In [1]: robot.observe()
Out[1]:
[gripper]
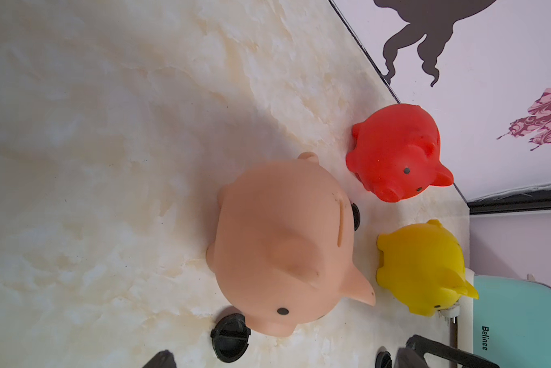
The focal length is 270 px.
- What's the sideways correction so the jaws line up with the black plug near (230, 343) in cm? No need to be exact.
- 4 centimeters to the left
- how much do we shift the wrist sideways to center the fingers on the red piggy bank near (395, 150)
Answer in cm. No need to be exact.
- 13 centimeters to the right
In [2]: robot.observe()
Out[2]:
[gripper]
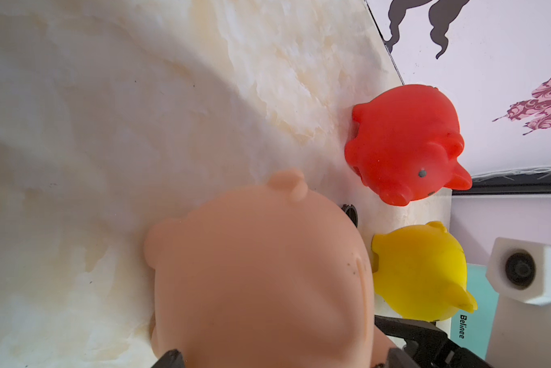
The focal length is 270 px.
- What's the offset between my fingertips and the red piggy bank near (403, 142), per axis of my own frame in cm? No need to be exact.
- 11 centimeters to the right; 3 centimeters up; 19 centimeters forward
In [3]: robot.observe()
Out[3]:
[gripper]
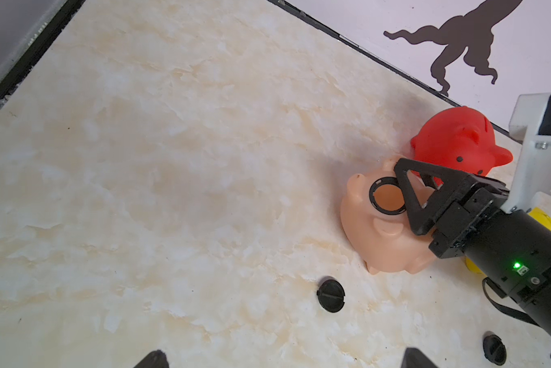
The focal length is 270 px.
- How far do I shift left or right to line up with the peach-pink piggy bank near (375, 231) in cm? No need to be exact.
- 10 centimeters to the right
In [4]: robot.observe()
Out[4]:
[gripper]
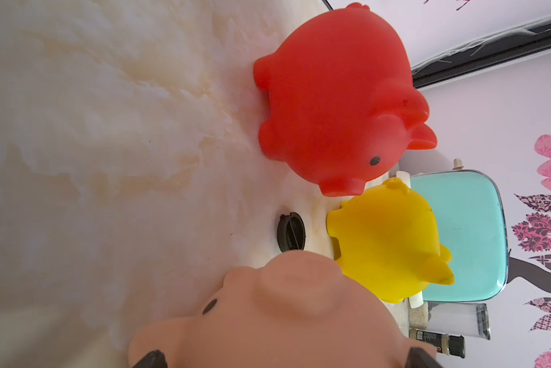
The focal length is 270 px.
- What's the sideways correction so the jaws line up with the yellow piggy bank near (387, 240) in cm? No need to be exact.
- 10 centimeters to the right
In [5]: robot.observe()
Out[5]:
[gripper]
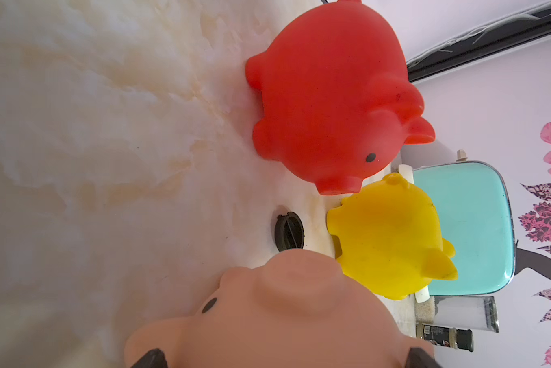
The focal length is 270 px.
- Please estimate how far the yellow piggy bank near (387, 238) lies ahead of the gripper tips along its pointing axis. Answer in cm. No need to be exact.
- 16 centimeters
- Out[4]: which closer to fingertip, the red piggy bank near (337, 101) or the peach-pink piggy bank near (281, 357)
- the peach-pink piggy bank
